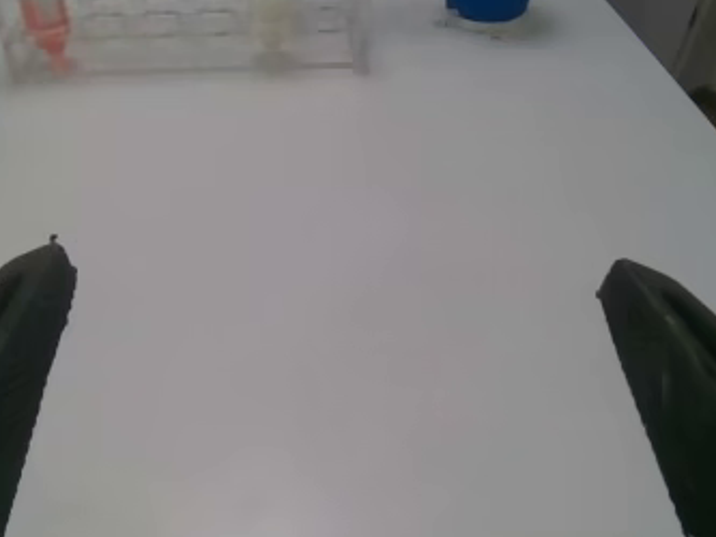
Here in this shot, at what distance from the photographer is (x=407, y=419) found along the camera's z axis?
28.0 centimetres

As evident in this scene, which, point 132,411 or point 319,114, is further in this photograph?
point 319,114

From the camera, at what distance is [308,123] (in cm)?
43.0

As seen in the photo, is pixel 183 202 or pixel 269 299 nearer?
pixel 269 299

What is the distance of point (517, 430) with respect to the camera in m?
0.28

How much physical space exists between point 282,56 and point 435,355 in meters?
0.26

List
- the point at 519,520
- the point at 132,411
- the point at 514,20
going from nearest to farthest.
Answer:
the point at 519,520
the point at 132,411
the point at 514,20

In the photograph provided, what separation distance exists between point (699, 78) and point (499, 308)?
5.588 ft

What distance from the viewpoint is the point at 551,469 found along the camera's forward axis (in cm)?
26.9

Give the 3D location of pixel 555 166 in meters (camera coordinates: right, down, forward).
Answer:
(0.109, -0.057, 0.408)

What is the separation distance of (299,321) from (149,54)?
0.857ft

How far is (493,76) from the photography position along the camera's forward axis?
1.572 ft

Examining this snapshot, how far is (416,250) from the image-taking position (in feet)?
1.16

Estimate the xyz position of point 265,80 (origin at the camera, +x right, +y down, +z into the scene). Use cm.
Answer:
(-6.2, -12.4, 46.4)

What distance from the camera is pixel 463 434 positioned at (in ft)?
0.91

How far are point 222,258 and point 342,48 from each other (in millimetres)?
217

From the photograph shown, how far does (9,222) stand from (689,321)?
33.6 centimetres

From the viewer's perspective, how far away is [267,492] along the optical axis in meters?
0.25

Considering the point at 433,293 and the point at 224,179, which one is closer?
the point at 433,293

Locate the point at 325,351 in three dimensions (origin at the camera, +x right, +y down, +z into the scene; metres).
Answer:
(-0.015, 0.036, 0.302)

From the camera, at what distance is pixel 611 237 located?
366 mm

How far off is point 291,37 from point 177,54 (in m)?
0.08

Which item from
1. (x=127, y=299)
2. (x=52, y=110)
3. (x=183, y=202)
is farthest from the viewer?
(x=52, y=110)
